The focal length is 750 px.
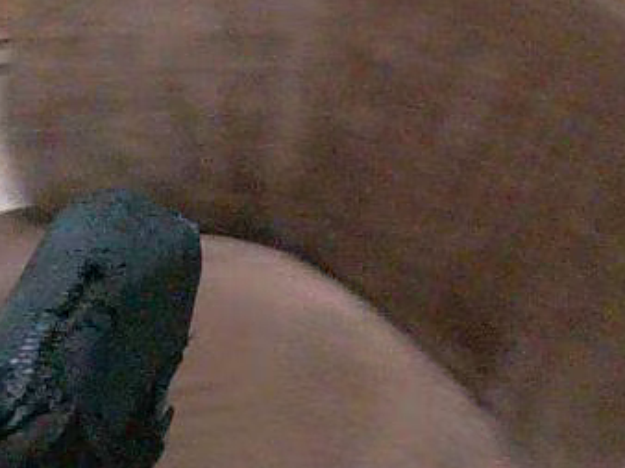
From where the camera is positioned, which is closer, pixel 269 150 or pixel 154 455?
pixel 154 455

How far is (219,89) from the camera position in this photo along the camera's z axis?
30.62 inches

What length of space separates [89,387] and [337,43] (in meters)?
0.708

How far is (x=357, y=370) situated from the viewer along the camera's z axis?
0.702m

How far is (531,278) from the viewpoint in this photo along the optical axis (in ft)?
2.031

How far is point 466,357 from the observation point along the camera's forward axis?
698mm

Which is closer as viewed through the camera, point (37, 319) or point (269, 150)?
point (37, 319)

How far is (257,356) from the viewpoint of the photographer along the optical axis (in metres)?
0.696

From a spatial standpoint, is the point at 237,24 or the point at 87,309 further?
the point at 237,24

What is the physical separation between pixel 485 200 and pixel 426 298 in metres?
0.120

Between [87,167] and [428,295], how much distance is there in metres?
0.370

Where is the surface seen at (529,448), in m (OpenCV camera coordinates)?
(0.173, 0.169, 0.596)

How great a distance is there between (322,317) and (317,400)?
0.361 ft

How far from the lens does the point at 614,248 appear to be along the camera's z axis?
55.3 centimetres

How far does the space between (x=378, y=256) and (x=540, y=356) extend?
0.206m

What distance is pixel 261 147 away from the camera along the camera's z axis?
794 mm

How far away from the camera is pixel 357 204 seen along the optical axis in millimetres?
753

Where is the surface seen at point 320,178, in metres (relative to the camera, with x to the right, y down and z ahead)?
(0.009, -0.059, 0.776)

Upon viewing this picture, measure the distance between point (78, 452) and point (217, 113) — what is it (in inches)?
29.10

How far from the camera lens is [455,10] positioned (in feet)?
2.254

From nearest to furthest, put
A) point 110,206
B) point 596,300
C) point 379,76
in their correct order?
point 110,206
point 596,300
point 379,76

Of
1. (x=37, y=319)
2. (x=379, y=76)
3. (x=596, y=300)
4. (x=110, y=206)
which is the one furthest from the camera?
(x=379, y=76)

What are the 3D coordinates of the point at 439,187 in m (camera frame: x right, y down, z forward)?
(0.118, -0.044, 0.689)
